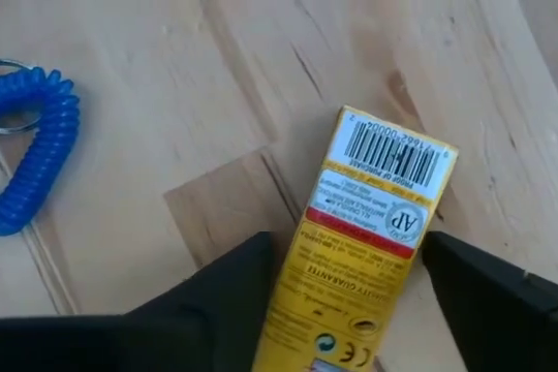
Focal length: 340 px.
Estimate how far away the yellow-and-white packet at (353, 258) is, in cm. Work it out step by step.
Actual size ≈ 3.0 cm
Endpoints: (294, 236), (406, 279)
Size in the image = √((406 - 294)² + (279 - 236)²) = 120 px
Distance from the camera = focal length · actual size / size in the image = 340 · 3.0 / 120 = 8.5 cm
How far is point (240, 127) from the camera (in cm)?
9.4
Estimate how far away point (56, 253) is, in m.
0.097
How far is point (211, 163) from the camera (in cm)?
9.5
